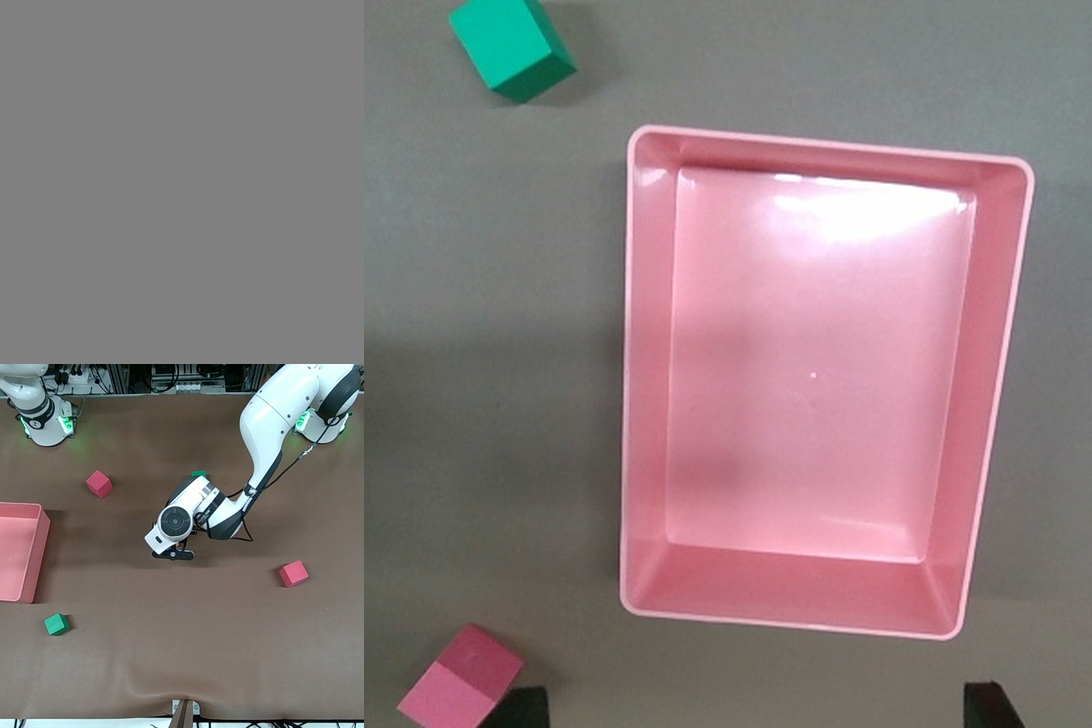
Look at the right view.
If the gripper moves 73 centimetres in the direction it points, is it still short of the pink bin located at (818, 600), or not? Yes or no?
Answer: no
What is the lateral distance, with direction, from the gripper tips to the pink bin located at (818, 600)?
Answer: right by 2.5 centimetres
